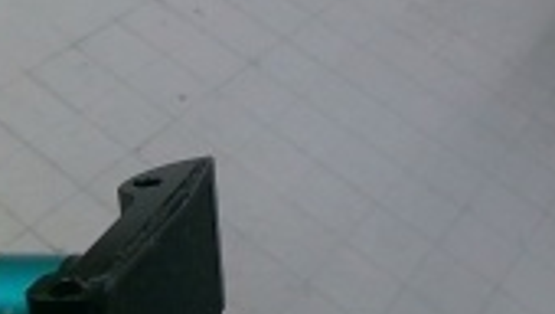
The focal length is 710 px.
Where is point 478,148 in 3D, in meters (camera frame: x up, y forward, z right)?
(0.003, 0.260, 0.076)

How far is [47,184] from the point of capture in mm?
227

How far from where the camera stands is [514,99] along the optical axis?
0.918 feet

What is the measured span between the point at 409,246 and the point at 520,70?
109 mm

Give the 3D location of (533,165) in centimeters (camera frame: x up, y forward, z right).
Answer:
(-0.3, 25.8, 9.7)

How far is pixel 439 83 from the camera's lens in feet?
0.915

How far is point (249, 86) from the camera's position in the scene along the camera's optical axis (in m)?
0.263

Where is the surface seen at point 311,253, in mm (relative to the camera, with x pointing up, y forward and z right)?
(-30, 223, 11)

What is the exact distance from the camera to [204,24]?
11.02 inches

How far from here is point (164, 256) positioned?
0.280ft

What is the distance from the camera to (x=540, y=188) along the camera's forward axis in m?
0.252

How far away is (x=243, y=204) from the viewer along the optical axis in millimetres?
231

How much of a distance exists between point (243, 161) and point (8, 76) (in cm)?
8.2

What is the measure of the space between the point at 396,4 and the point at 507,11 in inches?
2.13

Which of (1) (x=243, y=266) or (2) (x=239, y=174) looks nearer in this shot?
(1) (x=243, y=266)

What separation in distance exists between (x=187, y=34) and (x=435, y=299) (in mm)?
135

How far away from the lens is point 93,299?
0.070m

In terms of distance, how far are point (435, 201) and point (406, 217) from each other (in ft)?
0.045

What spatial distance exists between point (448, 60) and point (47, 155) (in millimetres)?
157
